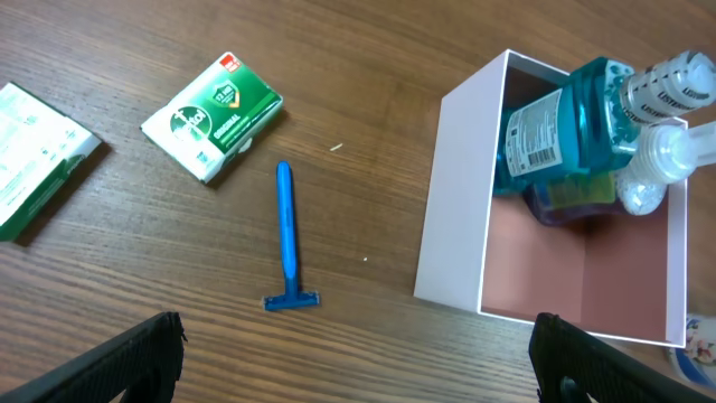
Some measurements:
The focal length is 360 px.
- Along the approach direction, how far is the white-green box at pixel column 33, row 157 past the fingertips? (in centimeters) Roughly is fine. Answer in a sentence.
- Looking down the gripper's axis, the fingertips are behind the white-green box at pixel column 33, row 157 by 14 centimeters.
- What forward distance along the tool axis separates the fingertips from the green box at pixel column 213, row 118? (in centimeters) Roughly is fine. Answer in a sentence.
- The remaining forward travel before the fingers are even with the green box at pixel column 213, row 118 is 19 centimeters.
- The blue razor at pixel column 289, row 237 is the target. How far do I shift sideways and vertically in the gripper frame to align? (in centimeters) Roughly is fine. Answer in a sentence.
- It's 5 centimeters to the left and 7 centimeters down in the gripper's frame.
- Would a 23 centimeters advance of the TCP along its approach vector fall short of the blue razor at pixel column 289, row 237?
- No.
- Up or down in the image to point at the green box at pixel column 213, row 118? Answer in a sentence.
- In this camera frame, the fingers aim at the green box at pixel column 213, row 118 once they move up.
